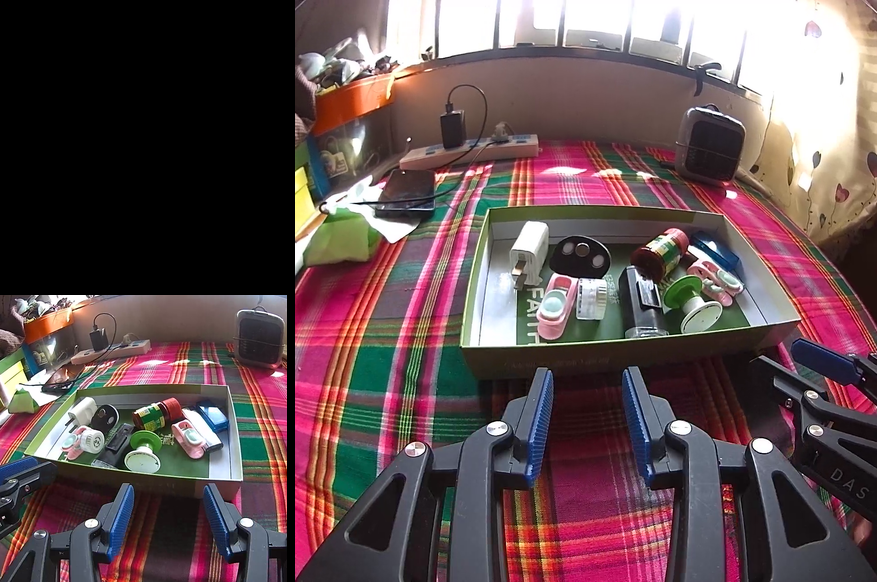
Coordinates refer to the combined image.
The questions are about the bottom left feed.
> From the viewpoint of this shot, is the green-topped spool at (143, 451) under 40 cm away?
Yes
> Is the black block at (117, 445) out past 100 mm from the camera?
Yes
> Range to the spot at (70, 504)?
6.9 in
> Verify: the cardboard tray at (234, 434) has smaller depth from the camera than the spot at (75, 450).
Yes
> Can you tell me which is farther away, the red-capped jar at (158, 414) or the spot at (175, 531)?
The red-capped jar at (158, 414)
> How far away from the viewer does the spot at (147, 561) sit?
4.8 in
